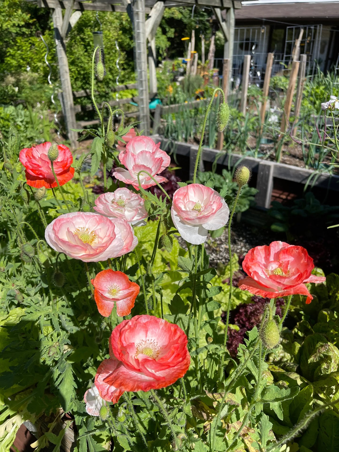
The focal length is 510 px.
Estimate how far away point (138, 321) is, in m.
2.01
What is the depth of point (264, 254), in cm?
214.5
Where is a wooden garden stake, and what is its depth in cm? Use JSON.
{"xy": [226, 92], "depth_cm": 498.9}
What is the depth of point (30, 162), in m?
2.40
